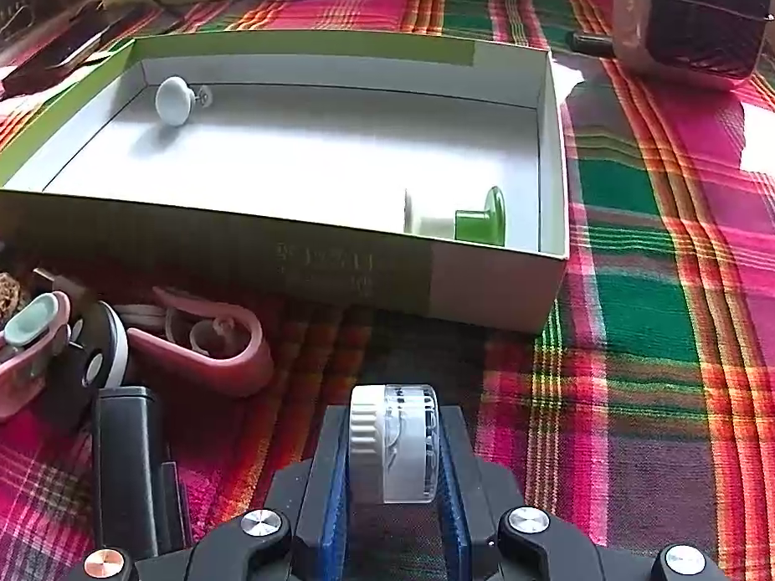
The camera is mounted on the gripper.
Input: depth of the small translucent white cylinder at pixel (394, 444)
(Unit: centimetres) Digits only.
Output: 10.3
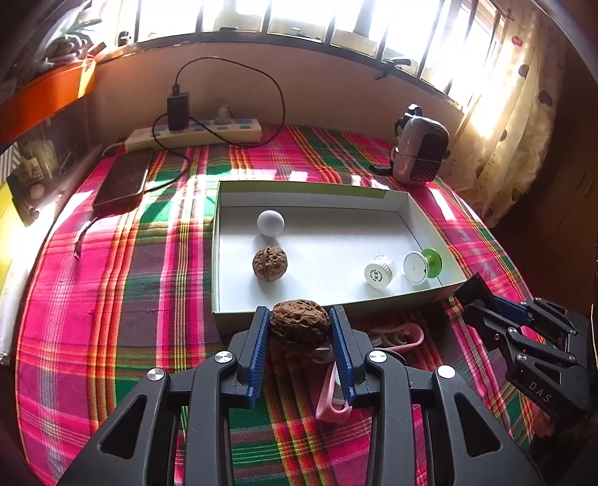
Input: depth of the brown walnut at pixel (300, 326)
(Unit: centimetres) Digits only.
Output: 10.4
